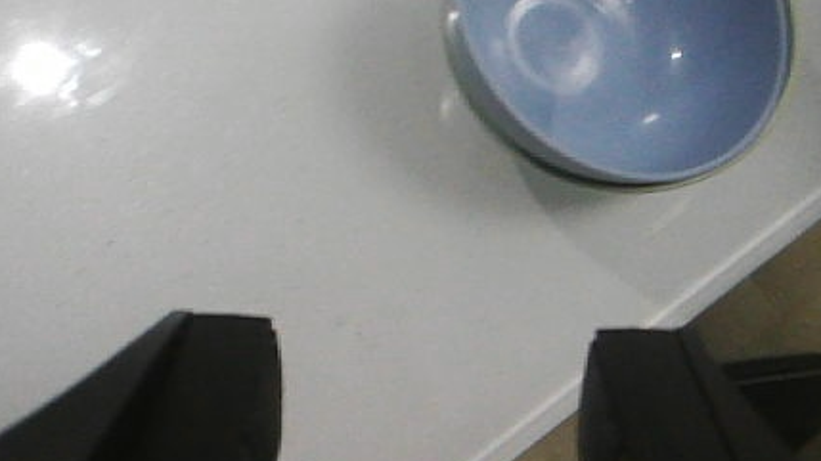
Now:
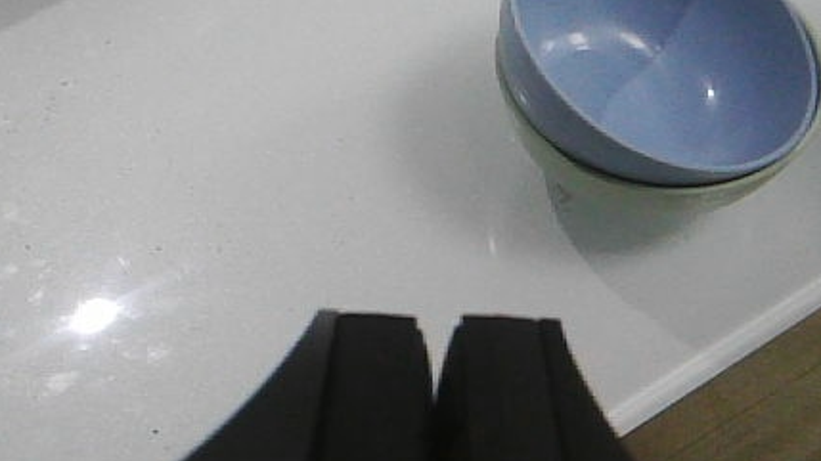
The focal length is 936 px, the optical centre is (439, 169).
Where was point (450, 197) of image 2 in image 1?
[407, 159]
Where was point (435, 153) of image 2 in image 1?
[387, 107]
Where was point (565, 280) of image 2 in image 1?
[529, 244]
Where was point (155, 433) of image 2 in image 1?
hidden
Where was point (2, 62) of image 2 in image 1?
out of view
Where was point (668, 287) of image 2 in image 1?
[632, 244]
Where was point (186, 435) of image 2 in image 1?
hidden
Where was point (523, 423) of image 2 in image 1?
on the gripper
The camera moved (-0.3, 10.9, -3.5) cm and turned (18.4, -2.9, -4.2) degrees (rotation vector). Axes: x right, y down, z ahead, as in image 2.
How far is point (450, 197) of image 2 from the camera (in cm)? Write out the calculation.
Match in image 1: (407, 159)
Lens distortion: small
Without the rotation = (407, 159) rotated by (-18.4, 2.9, 4.2) degrees = (444, 468)
Shift in y = 468 - 197 = 271 px
Pixels from centre = 468 - 169 = 299 px
Depth = (focal length · move down - pixels from centre · move ahead) / shift = (936 · 10.9 - 299 · (-3.5)) / 271 = (10202.4 - (-1046.5)) / 271 = 11248.9 / 271 = 41.5 cm
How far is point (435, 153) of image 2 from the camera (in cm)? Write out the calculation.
Match in image 1: (387, 107)
Lens distortion: small
Without the rotation = (387, 107) rotated by (-18.4, 2.9, 4.2) degrees = (427, 411)
Shift in y = 411 - 153 = 258 px
Pixels from centre = 411 - 169 = 242 px
Depth = (focal length · move down - pixels from centre · move ahead) / shift = (936 · 10.9 - 242 · (-3.5)) / 258 = (10202.4 - (-847)) / 258 = 11049.4 / 258 = 42.8 cm
